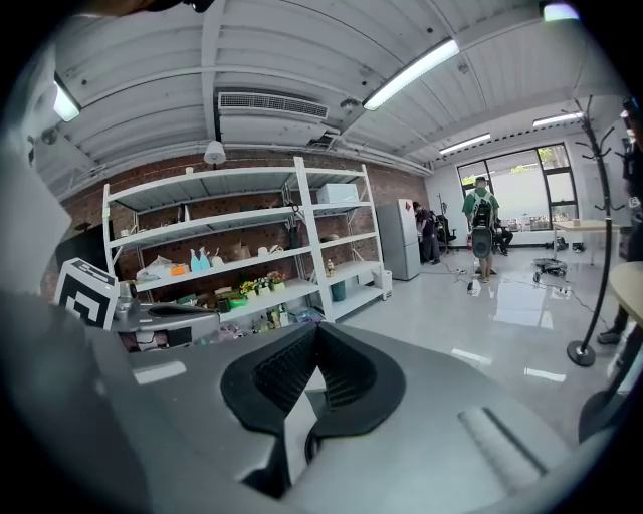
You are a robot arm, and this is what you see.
In this picture, how far from the camera is the surface at (244, 155)? Reply in plain English. Answer: The surface at (244, 155) sits about 1.66 m away.
Which is at a greater distance from the camera, the surface at (234, 310) or the surface at (336, 278)? Reply in plain English. Answer: The surface at (336, 278), by depth.
Depth reading at the surface at (235, 308)? Reply in plain English. Answer: The depth is 1.17 m.
closest to cam between the surface at (367, 150) and the surface at (268, 287)? Reply in plain English. Answer: It looks like the surface at (268, 287) is nearer.
Where along the depth axis is the surface at (308, 121), counting from the camera? Reply in plain English. Answer: About 1.49 m.
